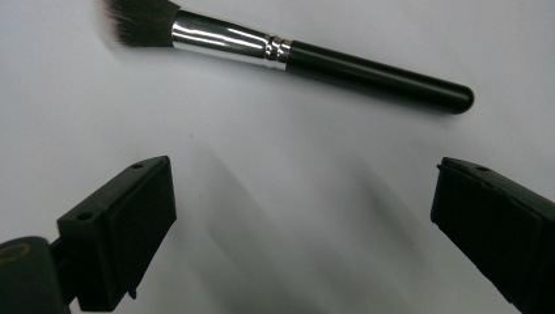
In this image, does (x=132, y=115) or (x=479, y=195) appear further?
(x=132, y=115)

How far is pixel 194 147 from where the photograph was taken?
0.114m

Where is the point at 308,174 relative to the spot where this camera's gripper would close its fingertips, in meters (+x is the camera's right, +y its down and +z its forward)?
(0.004, 0.001, 0.002)

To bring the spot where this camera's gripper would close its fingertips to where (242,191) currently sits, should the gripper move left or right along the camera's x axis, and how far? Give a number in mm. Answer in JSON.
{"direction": "left", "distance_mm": 22}

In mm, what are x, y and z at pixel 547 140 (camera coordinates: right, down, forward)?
(111, -7, 116)

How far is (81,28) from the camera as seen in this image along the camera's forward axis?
0.383 ft

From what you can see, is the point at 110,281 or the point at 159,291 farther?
the point at 159,291

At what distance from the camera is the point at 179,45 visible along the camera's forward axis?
0.110m

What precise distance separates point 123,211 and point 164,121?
0.191ft

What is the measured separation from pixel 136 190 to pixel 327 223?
72mm

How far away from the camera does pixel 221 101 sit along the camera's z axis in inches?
4.55

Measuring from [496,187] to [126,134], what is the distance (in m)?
0.124

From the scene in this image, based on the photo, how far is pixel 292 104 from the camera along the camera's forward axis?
0.116m

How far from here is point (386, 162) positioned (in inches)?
4.52

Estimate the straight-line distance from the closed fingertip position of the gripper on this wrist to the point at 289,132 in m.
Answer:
0.017

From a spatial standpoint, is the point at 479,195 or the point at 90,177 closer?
the point at 479,195

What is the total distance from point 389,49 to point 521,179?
7.6 centimetres

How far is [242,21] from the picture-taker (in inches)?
4.63

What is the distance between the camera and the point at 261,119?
0.115 m

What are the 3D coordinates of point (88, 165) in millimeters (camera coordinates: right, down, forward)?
(-76, 3, 114)

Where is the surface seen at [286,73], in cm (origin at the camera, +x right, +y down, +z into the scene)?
(0.4, -3.4, 11.6)

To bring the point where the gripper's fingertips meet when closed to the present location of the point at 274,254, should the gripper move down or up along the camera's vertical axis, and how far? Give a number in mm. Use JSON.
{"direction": "down", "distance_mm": 32}

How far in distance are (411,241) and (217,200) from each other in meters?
0.079

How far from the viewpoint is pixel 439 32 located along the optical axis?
0.119 meters
